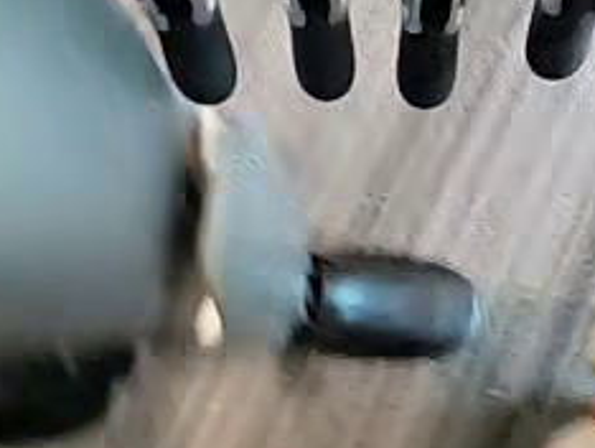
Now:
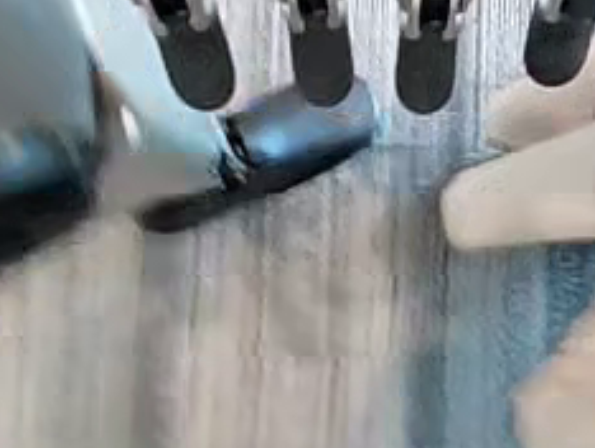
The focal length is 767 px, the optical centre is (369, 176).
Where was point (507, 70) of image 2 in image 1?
out of view
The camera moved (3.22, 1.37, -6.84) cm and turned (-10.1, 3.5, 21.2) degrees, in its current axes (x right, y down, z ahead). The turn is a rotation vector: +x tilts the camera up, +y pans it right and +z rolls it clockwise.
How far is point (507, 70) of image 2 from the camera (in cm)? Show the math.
In image 1: out of view, so can't triangulate
Depth ≈ 60.3 cm
